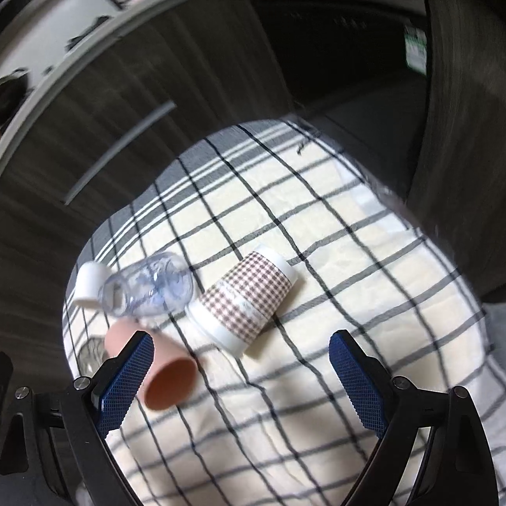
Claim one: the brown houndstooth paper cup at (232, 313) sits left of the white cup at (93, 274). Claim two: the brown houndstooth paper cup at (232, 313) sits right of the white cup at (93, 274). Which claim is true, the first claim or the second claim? the second claim
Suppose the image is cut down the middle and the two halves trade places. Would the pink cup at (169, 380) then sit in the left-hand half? no
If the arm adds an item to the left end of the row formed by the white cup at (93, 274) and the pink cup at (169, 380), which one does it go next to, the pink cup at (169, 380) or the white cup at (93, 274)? the white cup
